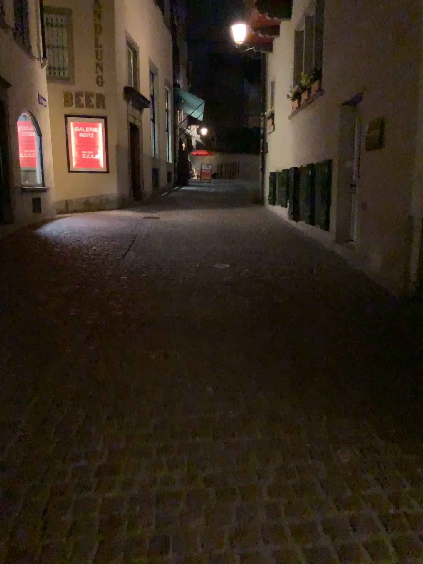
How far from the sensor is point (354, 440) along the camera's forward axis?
2.16 m

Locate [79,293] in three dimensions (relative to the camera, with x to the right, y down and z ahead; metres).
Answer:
(-1.30, 0.17, 4.62)

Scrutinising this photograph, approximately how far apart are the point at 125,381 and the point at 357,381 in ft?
4.51

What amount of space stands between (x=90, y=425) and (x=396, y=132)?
373cm

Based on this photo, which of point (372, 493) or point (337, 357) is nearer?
point (372, 493)

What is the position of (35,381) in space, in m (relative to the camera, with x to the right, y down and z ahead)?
(-1.06, 0.64, 2.83)

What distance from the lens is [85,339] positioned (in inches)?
137

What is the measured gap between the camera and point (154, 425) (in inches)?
92.0

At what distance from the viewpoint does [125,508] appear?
1783mm

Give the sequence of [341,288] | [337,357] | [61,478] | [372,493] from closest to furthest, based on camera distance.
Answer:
[372,493]
[61,478]
[337,357]
[341,288]

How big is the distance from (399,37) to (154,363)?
11.6 feet

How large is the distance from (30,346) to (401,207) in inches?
137

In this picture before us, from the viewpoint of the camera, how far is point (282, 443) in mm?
2162

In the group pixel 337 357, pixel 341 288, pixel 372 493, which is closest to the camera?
pixel 372 493

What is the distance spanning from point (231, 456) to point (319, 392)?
2.54 feet

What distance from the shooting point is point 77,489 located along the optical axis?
1911mm

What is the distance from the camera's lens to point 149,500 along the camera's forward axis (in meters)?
1.82

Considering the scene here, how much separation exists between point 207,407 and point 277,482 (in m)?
0.68

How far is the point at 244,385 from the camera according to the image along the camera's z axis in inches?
108

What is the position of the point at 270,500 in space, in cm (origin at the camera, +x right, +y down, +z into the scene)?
(23, 86, 180)

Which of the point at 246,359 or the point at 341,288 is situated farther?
the point at 341,288

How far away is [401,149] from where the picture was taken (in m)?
4.35
